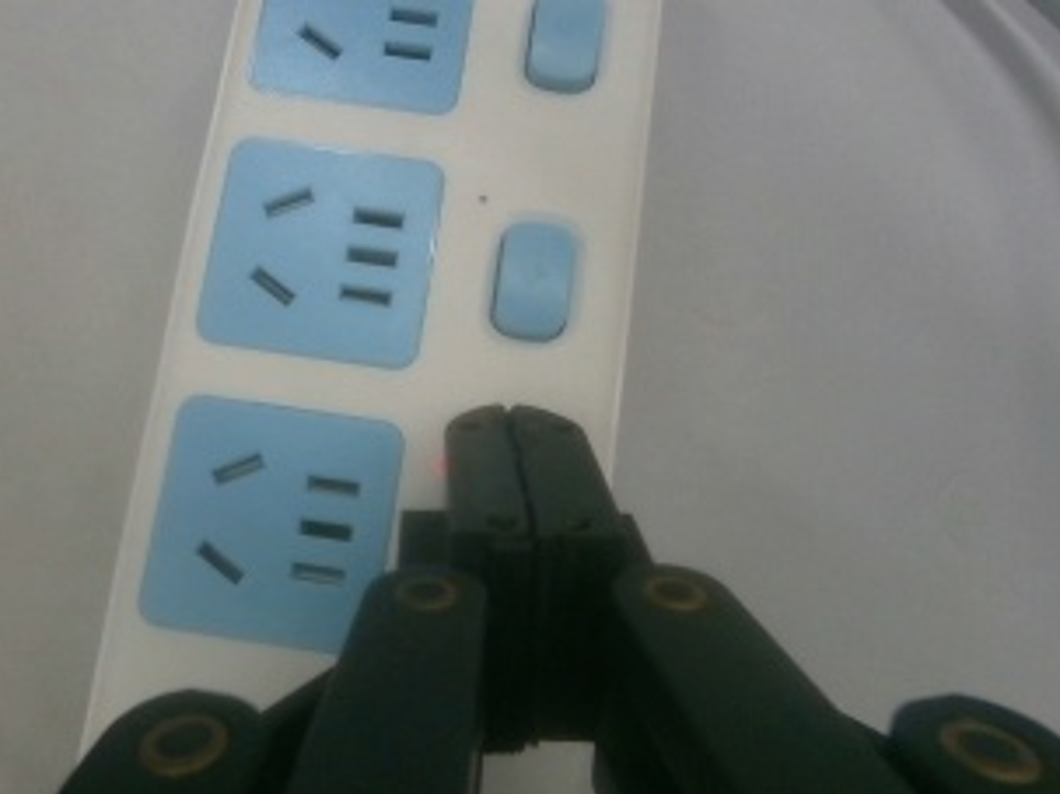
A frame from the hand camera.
<question>Looking through the camera, which side of the strip does the blue switch not sit on, left or right?</question>
<answer>left</answer>
<question>Which way would a fan aimed from the blue switch at the strip push the air, right or left as seen by the camera?</question>
<answer>left</answer>
